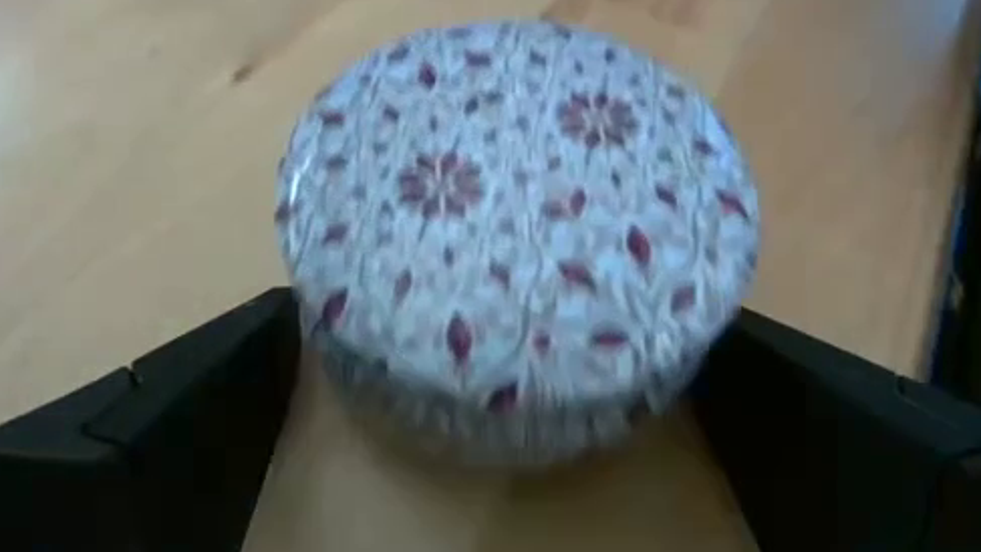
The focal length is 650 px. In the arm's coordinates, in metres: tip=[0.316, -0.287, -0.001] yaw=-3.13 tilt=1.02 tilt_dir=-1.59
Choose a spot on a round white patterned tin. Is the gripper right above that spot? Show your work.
Round white patterned tin: pixel (518, 228)
Spot straight below the gripper: (485, 317)
Error right in the picture ≈ 0.000 m
Error up in the picture ≈ -0.006 m (measured in the arm's xy plane; from this camera angle, the point appears above the landing spot)
Picture right, in the arm's axes = (cos(yaw), sin(yaw)) = (cos(-3.13), sin(-3.13)) = (-1.000, -0.012)
Picture up, in the arm's axes = (-sin(yaw), cos(yaw)) = (0.012, -1.000)
Move = error right × picture right + error up × picture up = 0.000 × (-1.000, -0.012) + (-0.006) × (0.012, -1.000) = (0.000, 0.006) m
Target = tip + move = (0.316, -0.287) + (0.000, 0.006) = (0.316, -0.281) m
Length of the move = √(0.000² + 0.006²) = 0.006 m
Lined up (within 0.02 m)? 0.006 < 0.02, so yes
